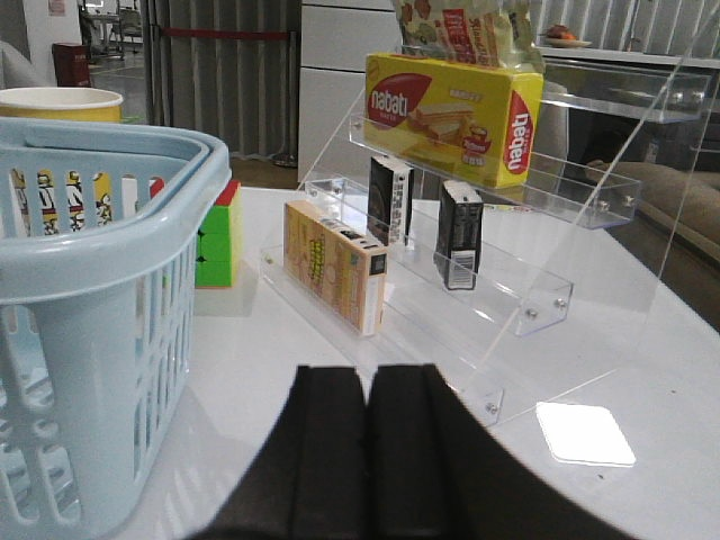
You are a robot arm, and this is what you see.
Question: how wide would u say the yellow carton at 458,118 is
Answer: 9.2 centimeters

